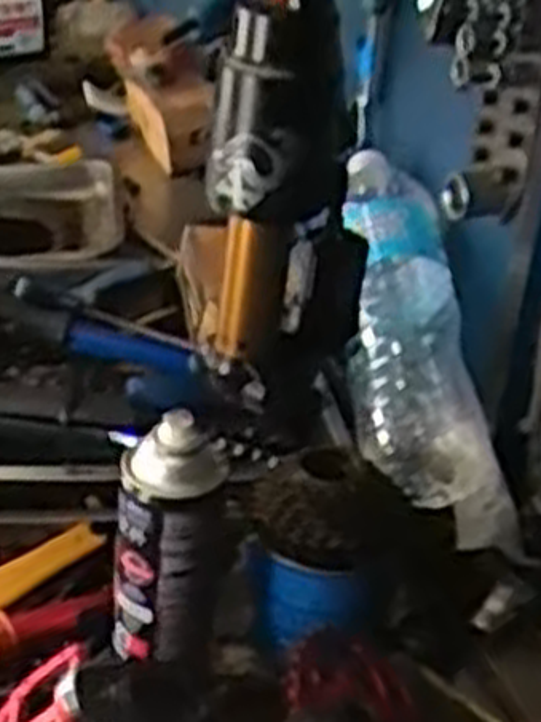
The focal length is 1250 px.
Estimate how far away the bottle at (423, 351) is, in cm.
92.1
